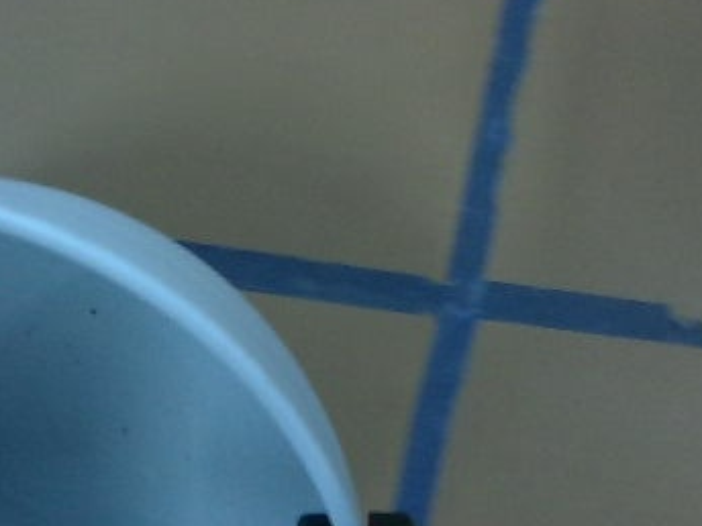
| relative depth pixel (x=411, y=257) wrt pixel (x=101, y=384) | 1.6 in |
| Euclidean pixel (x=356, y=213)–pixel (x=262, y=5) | 2.2 in |
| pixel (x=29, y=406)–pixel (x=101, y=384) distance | 0.6 in |
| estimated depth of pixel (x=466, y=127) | 9.3 in |
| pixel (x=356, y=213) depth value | 9.2 in |
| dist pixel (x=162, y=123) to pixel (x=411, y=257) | 2.7 in |
